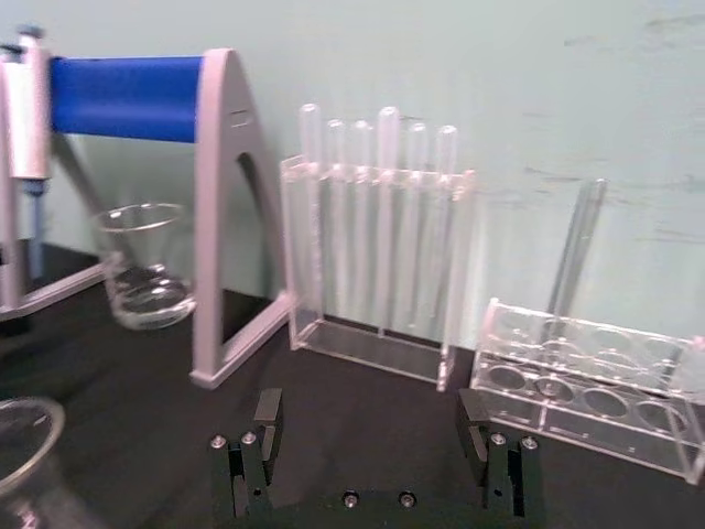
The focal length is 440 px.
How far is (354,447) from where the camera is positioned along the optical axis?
32.2 centimetres

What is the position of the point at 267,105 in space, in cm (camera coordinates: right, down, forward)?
(-8.3, -16.0, 43.5)

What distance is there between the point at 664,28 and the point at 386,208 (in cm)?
24.0

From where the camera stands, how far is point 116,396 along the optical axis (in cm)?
37.3

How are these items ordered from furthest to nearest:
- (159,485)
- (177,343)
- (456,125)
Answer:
(177,343), (456,125), (159,485)

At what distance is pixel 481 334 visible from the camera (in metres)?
0.415

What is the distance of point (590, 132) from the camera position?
0.321 m

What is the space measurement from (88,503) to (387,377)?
0.786ft

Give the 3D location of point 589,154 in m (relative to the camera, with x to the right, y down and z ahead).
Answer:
(0.182, -0.083, 0.327)

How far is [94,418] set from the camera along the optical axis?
0.348 m

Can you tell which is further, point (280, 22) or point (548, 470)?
point (280, 22)

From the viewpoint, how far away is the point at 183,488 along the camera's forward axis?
29.1 cm

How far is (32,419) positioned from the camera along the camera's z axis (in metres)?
0.345

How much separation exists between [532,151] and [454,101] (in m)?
0.075

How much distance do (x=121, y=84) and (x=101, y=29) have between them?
0.579ft

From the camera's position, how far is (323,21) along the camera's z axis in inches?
14.86

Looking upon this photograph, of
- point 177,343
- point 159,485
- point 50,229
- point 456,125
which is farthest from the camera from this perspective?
point 50,229

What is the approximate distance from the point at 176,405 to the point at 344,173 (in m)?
0.240

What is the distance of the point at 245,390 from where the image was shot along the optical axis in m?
0.379

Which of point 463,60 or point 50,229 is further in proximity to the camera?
point 50,229

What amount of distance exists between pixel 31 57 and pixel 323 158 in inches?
11.21

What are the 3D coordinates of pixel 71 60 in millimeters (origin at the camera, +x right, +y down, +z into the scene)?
(-263, -193, 405)

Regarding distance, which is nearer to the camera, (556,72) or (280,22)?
(556,72)
